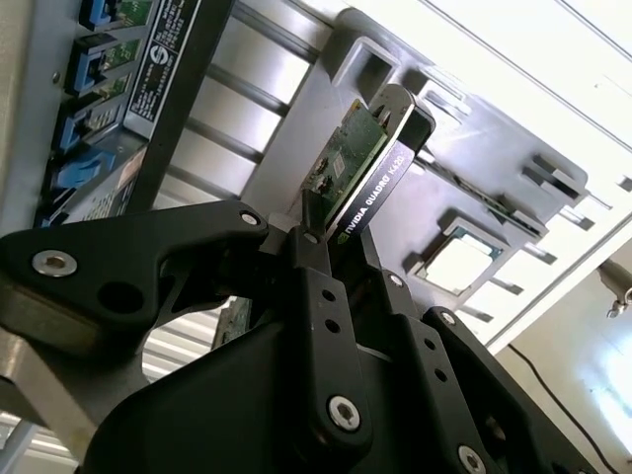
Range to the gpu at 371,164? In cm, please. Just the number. 12.4
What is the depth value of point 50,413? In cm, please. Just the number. 6.2
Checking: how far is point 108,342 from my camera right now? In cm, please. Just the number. 6.3
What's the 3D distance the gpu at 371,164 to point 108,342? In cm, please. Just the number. 8.9
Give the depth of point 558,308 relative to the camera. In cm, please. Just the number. 165.1
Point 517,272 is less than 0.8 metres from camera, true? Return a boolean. true
